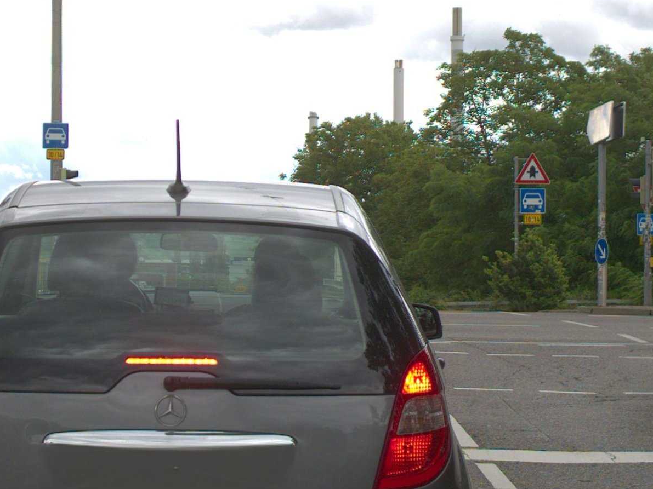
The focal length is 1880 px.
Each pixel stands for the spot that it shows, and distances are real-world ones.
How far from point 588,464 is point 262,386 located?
636 centimetres

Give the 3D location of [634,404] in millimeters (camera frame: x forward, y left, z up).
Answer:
(14989, -2442, -1263)

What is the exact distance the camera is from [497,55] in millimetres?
74480

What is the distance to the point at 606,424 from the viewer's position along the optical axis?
13.4 m

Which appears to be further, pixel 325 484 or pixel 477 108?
pixel 477 108

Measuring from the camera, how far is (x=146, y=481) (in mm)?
5124

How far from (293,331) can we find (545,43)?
231 feet

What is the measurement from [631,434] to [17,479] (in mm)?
8293

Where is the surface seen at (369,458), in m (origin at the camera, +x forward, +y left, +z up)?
(5.10, -0.12, -0.57)

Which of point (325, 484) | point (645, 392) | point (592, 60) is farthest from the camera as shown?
point (592, 60)

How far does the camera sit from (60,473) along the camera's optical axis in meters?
5.07

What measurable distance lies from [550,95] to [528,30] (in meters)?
3.88

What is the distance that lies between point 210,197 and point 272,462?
0.87 meters

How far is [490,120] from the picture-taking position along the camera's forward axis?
7560cm

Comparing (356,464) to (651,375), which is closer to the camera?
(356,464)

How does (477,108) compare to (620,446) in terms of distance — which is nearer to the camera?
(620,446)

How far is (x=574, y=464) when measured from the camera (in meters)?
11.2

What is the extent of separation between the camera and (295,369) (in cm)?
548

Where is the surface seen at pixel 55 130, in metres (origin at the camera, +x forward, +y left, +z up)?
(42.91, 6.22, 2.61)

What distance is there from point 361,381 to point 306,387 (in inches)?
6.0

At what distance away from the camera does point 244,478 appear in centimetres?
510

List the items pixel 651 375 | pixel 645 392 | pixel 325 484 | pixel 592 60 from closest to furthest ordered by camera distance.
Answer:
1. pixel 325 484
2. pixel 645 392
3. pixel 651 375
4. pixel 592 60

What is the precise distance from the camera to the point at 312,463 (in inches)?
199
